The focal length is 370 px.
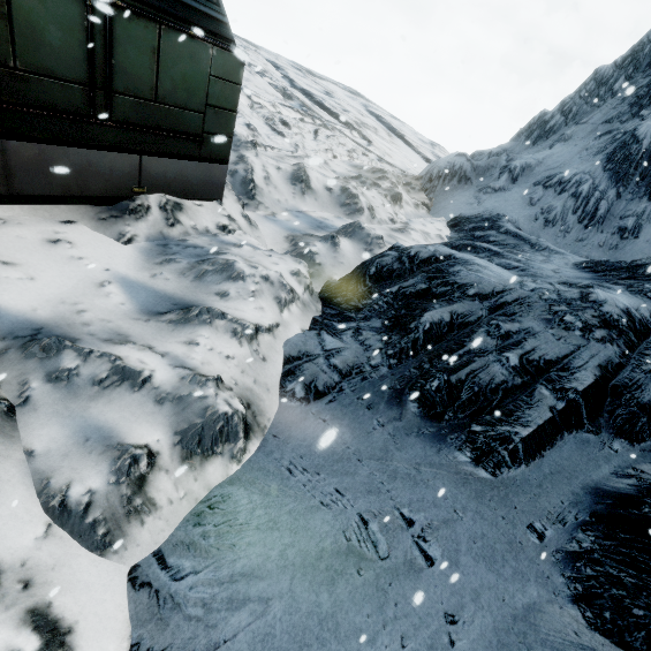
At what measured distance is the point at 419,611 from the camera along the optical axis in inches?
115

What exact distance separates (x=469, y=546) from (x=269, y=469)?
208 cm

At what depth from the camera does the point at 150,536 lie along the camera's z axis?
10.0ft

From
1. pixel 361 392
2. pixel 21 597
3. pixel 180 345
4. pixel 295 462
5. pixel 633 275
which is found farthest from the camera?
pixel 633 275

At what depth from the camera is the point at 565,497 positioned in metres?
3.86

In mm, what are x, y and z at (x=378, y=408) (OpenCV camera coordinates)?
(673, 1065, 4660)

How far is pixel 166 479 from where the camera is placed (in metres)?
3.28

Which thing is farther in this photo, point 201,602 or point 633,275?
point 633,275

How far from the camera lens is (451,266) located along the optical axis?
7.18 meters

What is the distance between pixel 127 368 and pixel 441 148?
158 feet

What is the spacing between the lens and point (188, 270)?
5519 millimetres

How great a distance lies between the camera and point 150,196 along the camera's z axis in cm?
652

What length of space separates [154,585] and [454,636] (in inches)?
94.4

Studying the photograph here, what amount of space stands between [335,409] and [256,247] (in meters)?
3.87

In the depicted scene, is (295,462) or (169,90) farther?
(169,90)

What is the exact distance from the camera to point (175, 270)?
5510mm

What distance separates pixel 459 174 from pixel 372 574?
62.0 ft

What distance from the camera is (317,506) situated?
354cm

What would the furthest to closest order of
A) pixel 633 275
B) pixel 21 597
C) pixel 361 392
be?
pixel 633 275
pixel 361 392
pixel 21 597

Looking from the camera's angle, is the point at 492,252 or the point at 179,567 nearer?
the point at 179,567

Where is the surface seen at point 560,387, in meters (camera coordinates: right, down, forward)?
(3.04, 0.81, 4.77)

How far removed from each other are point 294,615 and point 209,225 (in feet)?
20.8

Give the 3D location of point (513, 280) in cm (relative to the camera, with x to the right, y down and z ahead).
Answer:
(352, -83, 701)
